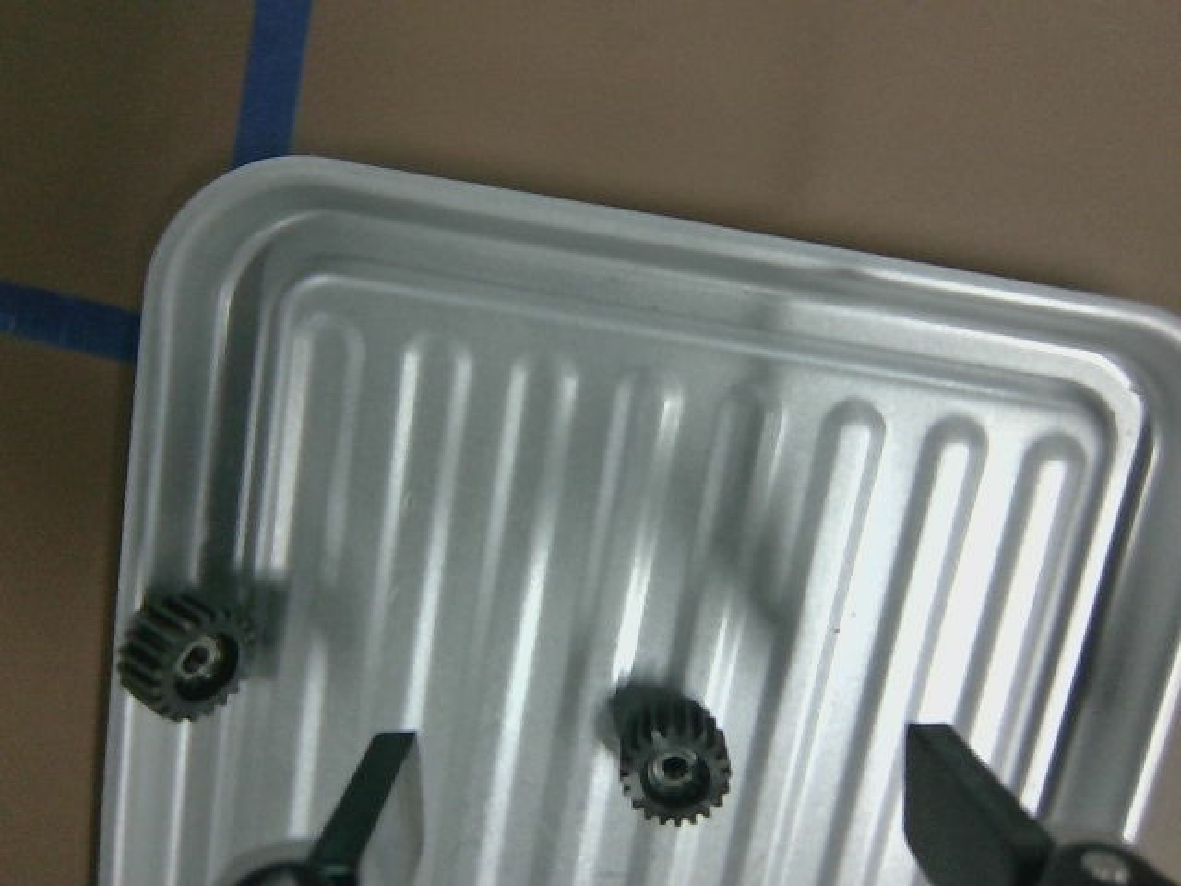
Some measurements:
The small black toothed bearing gear seen at x=187, y=650 less wide than 1 cm? Yes or no?
Answer: no
distance from camera to the small black toothed bearing gear seen at x=187, y=650 (centimeters)? A rough figure will do.
Answer: About 16 cm from the camera.
